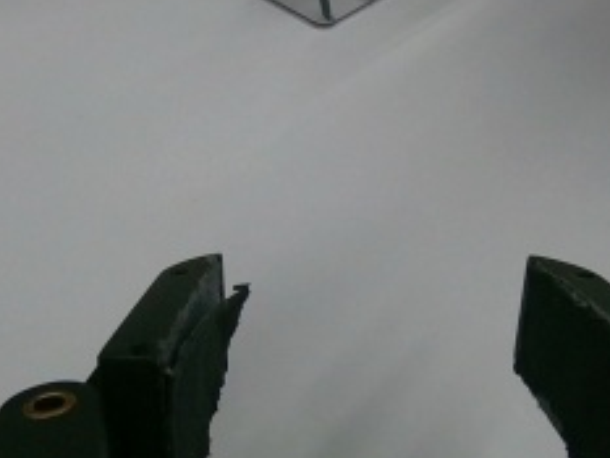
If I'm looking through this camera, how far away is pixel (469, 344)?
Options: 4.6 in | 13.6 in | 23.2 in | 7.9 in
7.9 in
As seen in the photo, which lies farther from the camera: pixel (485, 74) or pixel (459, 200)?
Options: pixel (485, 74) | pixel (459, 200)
pixel (485, 74)
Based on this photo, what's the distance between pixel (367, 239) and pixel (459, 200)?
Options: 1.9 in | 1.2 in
1.9 in
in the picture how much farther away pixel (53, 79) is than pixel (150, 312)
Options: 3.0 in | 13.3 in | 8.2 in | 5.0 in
8.2 in
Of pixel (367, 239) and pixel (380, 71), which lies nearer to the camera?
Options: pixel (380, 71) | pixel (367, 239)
pixel (367, 239)
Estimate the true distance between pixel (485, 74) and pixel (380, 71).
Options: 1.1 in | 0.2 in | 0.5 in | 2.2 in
2.2 in
